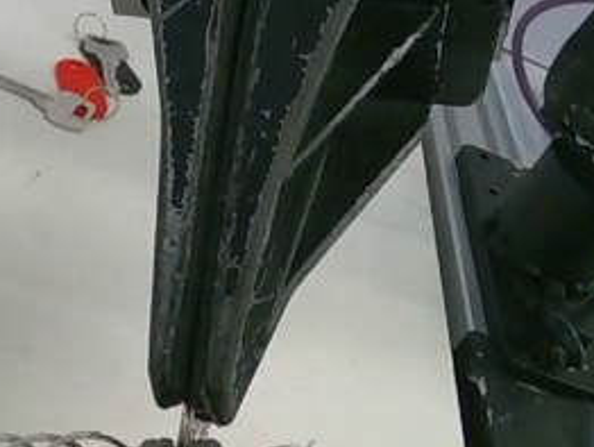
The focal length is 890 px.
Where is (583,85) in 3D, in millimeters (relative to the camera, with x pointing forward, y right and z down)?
(433, 130, -62)

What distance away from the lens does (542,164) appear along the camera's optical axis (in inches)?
18.61

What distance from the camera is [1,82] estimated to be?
0.424m

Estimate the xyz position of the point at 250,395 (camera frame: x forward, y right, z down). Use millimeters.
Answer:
(339, -18, 67)

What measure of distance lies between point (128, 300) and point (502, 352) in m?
0.181

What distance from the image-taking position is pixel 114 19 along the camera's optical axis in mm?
526

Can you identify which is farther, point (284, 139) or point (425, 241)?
point (425, 241)

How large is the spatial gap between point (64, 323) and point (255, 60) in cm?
22.3

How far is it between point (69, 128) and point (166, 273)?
0.311 m

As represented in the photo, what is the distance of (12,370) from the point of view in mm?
296

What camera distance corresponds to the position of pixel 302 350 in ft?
1.224

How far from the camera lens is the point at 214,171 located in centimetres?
12.7

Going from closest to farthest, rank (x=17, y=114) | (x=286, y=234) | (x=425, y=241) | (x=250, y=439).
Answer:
(x=286, y=234) < (x=250, y=439) < (x=17, y=114) < (x=425, y=241)

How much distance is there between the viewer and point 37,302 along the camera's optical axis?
0.326m

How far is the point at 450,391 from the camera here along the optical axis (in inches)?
15.62

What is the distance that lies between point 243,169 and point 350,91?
0.102ft

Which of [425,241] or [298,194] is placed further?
[425,241]

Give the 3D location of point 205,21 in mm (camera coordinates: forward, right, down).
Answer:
(126, -13, -28)

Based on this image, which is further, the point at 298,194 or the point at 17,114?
the point at 17,114

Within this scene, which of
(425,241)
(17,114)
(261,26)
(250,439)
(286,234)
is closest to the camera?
(261,26)

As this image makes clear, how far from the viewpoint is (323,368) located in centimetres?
37.0

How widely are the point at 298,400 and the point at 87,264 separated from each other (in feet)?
0.333

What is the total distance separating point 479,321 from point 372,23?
1.018 ft
